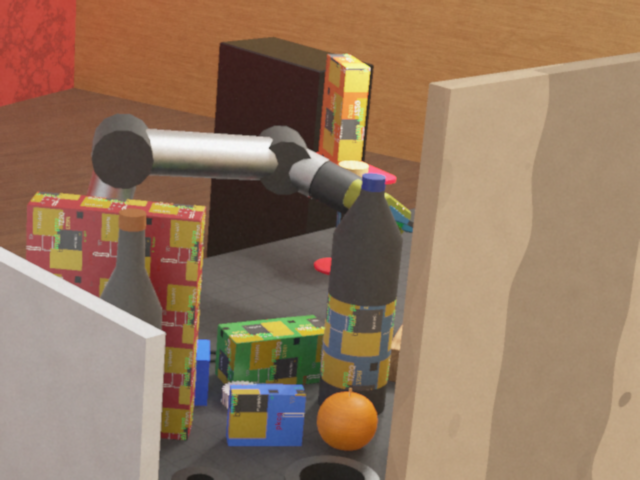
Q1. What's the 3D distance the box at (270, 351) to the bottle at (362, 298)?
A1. 0.17 m

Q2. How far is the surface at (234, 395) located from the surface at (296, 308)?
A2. 0.47 m

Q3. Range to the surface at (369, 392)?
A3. 1.76 m

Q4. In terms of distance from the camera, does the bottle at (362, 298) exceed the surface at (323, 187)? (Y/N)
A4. N

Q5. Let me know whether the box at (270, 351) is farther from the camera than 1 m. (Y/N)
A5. Y

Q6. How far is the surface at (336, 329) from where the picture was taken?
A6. 1.74 m

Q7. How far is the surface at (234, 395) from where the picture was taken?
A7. 1.65 m

